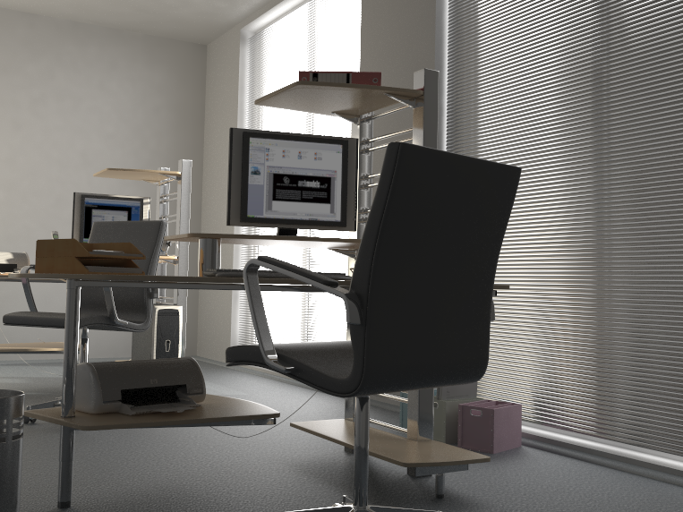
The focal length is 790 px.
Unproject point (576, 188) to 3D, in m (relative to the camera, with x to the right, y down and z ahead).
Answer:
(1.07, -0.31, 3.60)

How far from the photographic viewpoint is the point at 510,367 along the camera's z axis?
154 inches

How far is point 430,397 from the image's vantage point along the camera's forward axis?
9.98 feet

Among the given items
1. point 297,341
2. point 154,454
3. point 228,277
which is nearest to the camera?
point 228,277

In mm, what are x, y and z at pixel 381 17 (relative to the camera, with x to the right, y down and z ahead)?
(251, -1489, 4926)

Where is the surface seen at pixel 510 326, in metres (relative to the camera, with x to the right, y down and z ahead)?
(0.83, 0.35, 3.93)

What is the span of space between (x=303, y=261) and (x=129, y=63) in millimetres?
2796

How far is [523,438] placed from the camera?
12.2ft

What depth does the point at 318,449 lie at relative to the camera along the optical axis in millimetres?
3474

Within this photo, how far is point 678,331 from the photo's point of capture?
3128mm

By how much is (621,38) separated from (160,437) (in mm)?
2711

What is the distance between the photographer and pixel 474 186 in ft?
6.56

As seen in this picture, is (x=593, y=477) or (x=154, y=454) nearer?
(x=593, y=477)

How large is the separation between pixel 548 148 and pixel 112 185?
4504mm

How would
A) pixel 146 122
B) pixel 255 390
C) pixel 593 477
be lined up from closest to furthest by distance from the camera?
pixel 593 477, pixel 255 390, pixel 146 122

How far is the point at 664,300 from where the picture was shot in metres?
3.18

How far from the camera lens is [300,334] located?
6.08m

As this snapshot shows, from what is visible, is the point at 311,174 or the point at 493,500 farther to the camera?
the point at 311,174

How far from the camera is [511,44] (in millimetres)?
3998

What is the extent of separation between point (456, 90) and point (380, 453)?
2322mm

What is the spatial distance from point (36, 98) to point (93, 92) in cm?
49

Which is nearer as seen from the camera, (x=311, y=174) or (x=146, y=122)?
(x=311, y=174)

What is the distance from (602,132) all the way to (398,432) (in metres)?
1.71
